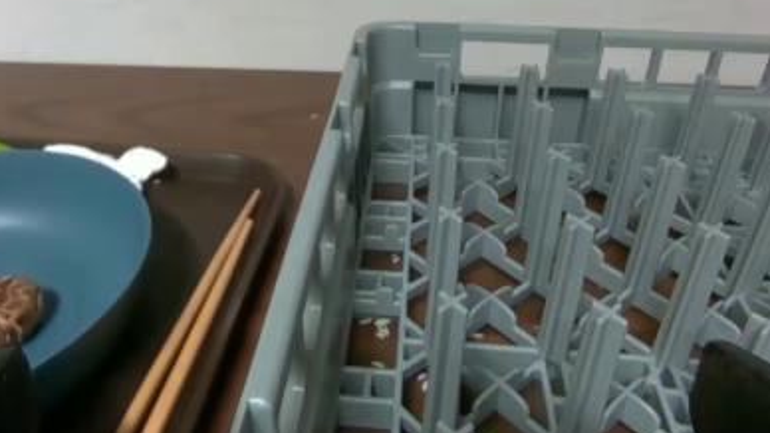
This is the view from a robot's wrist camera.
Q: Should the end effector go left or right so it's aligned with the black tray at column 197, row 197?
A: left
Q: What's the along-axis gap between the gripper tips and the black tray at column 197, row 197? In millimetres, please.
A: 308
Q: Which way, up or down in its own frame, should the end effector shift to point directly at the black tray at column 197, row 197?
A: down
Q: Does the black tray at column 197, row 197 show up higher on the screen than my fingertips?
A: yes
